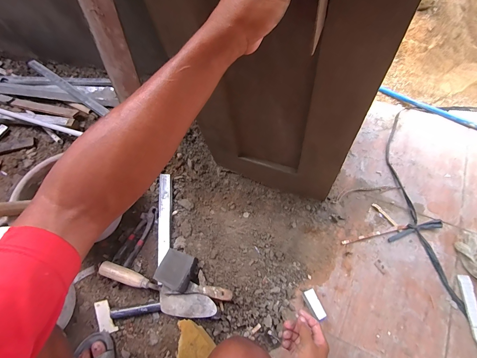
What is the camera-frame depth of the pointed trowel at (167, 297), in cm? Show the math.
Opposite edges: (98, 273), (215, 314)
Actual size across the view ≈ 30.3 cm
Size in pixels = √((215 − 98)² + (314 − 273)²) = 124 px
Focal length ≈ 260 px
Distance = focal length × actual size ÷ size in pixels = 260 × 30.3 ÷ 124 = 63.5 cm
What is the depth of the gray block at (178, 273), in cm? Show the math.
Opposite edges: (188, 254), (167, 288)
Actual size across the view ≈ 9.6 cm
Size in pixels = √((188 − 167)² + (288 − 254)²) = 40 px
Distance = focal length × actual size ÷ size in pixels = 260 × 9.6 ÷ 40 = 62.4 cm
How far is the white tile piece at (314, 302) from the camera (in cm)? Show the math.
Opposite edges: (306, 290), (322, 321)
Actual size across the view ≈ 8.8 cm
Size in pixels = √((322 − 306)² + (321 − 290)²) = 35 px
Distance = focal length × actual size ÷ size in pixels = 260 × 8.8 ÷ 35 = 65.4 cm
